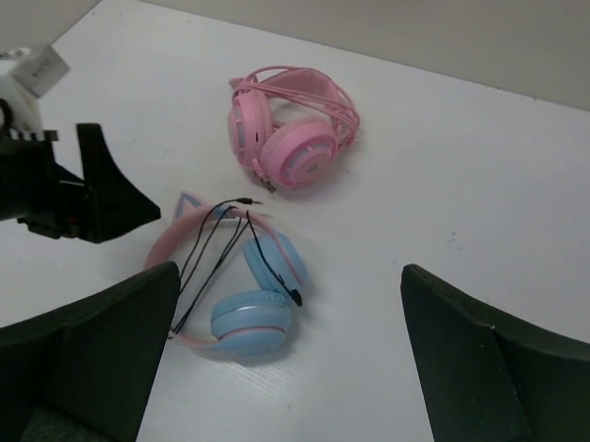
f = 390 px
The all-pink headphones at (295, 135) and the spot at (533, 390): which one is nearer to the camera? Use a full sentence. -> Looking at the all-pink headphones at (295, 135) and the spot at (533, 390), the camera sits closer to the spot at (533, 390).
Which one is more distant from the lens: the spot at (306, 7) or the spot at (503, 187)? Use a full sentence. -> Depth comparison of the spot at (306, 7) and the spot at (503, 187): the farther is the spot at (306, 7).
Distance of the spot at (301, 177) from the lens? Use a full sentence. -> The depth of the spot at (301, 177) is 50.7 centimetres.
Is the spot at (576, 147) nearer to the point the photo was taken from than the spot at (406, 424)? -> No.
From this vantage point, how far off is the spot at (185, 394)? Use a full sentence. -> Judging by eye, the spot at (185, 394) is 43.0 centimetres from the camera.
